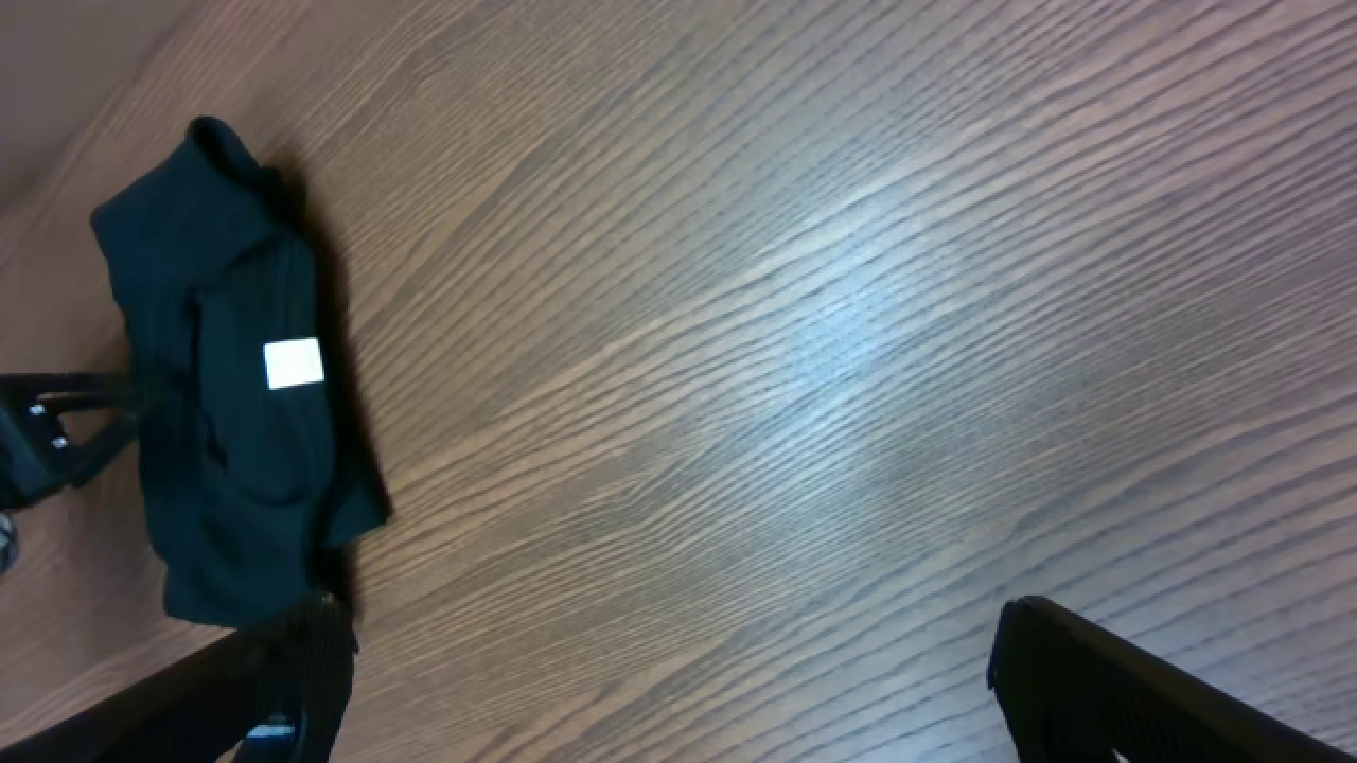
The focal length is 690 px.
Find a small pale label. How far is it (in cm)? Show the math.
Location: (293, 367)
Edge pixels: (265, 367), (322, 359)
Span in the image = √((322 − 265)² + (367 − 359)²) = 58 px
True span ≈ 3.8 cm
Depth = focal length × true span ÷ span in the image = 690 × 3.8 ÷ 58 = 45.2 cm
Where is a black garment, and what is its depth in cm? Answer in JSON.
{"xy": [261, 488], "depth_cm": 42.6}
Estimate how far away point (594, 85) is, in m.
0.37
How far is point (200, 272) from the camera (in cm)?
44.5
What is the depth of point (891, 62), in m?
0.32
